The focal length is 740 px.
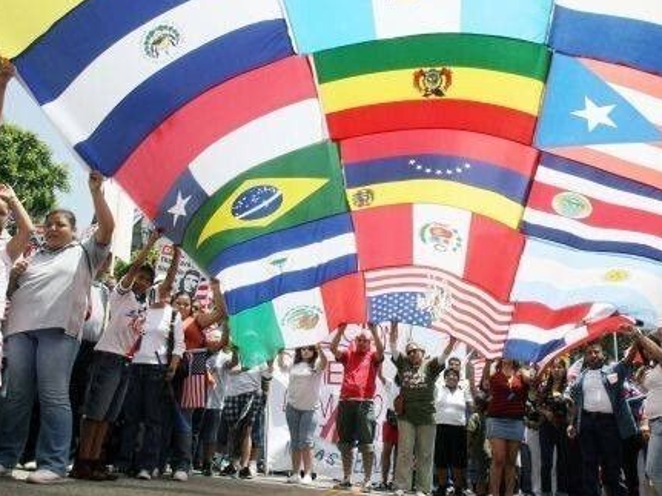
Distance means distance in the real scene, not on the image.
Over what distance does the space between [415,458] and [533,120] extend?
534cm

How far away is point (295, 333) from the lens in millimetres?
9838

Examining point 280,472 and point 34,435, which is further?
point 280,472

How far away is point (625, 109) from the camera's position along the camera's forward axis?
6.13 m

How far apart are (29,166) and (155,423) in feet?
88.0

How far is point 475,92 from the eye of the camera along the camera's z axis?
6.91m

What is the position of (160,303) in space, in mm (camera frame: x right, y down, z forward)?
(-1544, 502, 6875)

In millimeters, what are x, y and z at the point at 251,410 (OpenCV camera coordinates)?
(-1185, 2430, 11217)

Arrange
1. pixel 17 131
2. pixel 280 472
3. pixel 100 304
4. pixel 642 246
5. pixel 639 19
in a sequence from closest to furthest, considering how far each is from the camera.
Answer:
pixel 639 19 → pixel 100 304 → pixel 642 246 → pixel 280 472 → pixel 17 131

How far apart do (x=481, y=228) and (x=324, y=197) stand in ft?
6.68

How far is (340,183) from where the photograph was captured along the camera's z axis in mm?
8388

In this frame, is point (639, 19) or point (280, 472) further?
point (280, 472)

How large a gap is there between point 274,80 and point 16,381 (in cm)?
327

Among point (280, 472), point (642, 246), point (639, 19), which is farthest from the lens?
point (280, 472)

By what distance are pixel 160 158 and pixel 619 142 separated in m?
4.08

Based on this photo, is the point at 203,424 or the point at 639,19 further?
the point at 203,424

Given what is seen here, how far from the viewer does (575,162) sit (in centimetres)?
710

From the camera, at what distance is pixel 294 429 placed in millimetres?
10528

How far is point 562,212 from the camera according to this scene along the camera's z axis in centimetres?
796

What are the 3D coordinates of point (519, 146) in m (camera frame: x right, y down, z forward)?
(1.92, -1.03, 7.45)

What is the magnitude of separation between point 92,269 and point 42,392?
0.86 meters

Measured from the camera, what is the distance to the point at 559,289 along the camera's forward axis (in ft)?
29.6

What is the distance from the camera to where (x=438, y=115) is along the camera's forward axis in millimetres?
7370
